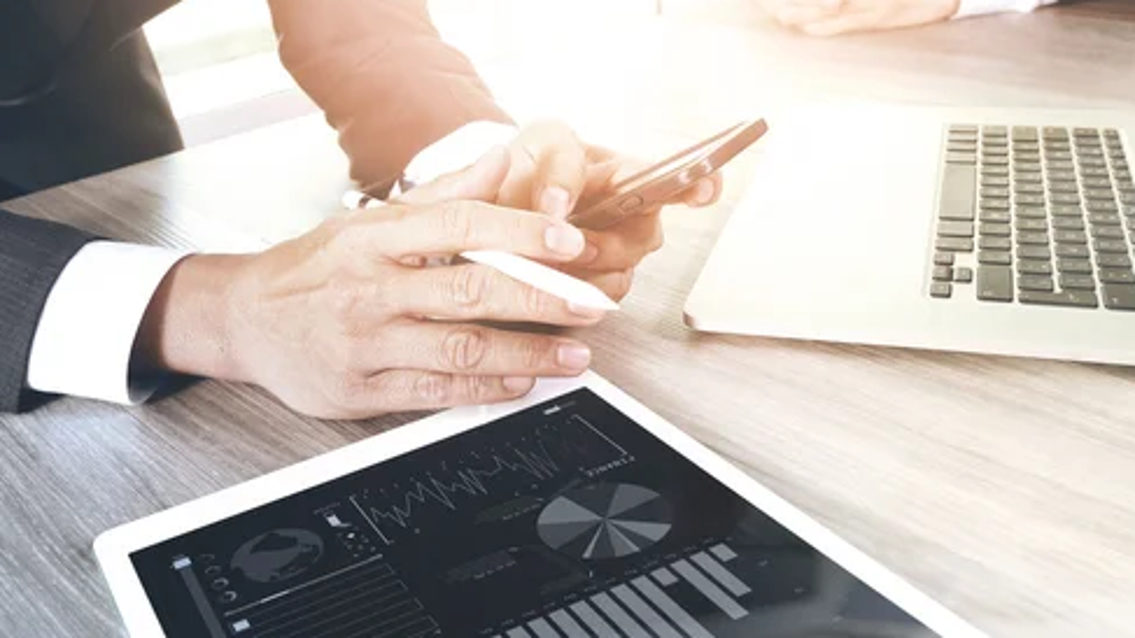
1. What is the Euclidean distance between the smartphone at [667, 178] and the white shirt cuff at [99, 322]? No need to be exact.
roughly 26 centimeters
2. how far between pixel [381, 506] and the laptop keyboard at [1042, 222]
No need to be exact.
roughly 33 centimeters
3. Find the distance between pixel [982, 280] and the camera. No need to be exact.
roughly 67 centimeters
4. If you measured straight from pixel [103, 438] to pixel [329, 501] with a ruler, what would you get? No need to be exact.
roughly 13 centimeters
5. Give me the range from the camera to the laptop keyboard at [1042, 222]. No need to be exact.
roughly 71 centimeters
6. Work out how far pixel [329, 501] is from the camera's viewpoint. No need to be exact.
roughly 61 centimeters
